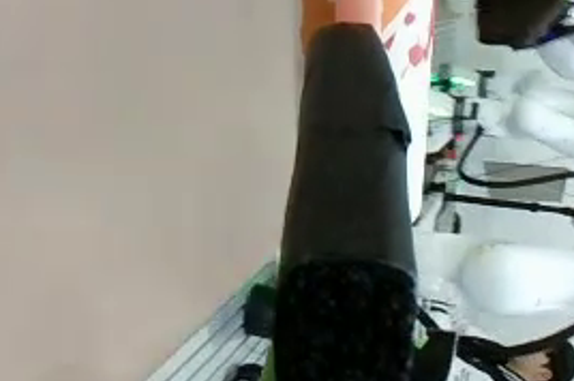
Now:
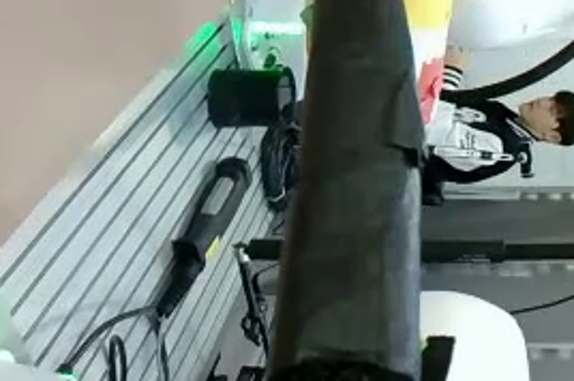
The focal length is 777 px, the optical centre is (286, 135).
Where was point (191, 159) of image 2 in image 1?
[219, 359]
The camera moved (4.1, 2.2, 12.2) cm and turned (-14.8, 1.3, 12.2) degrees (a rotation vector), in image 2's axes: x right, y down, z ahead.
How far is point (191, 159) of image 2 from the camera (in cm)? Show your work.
In image 1: (219, 359)
Lens distortion: too large to triangulate
Estimated depth: about 95.4 cm
